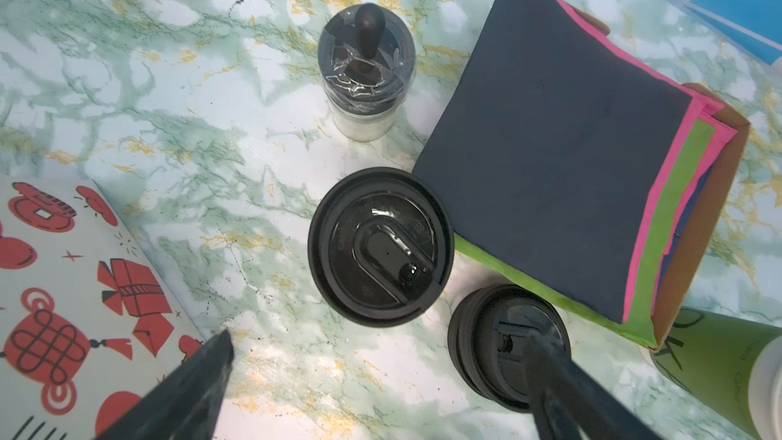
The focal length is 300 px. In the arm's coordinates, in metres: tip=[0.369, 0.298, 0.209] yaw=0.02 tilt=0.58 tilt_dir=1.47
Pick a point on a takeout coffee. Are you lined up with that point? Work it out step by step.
Takeout coffee: at (380, 247)
Going straight down, the gripper lands at: (361, 288)
Gap right in the picture ≈ 0.010 m
Gap up in the picture ≈ 0.022 m
Picture right, in the arm's axes = (cos(yaw), sin(yaw)) = (cos(0.02), sin(0.02)) = (1.000, 0.020)
Picture up, in the arm's axes = (-sin(yaw), cos(yaw)) = (-0.020, 1.000)
Move = gap right · picture right + gap up · picture up = 0.010 · (1.000, 0.020) + 0.022 · (-0.020, 1.000) = (0.010, 0.022) m
Target = tip + move = (0.369, 0.298) + (0.010, 0.022) = (0.379, 0.320) m
Distance to move = √(0.010² + 0.022²) = 0.024 m
Lined up (within 0.02 m)? 0.024 ≥ 0.02, so no
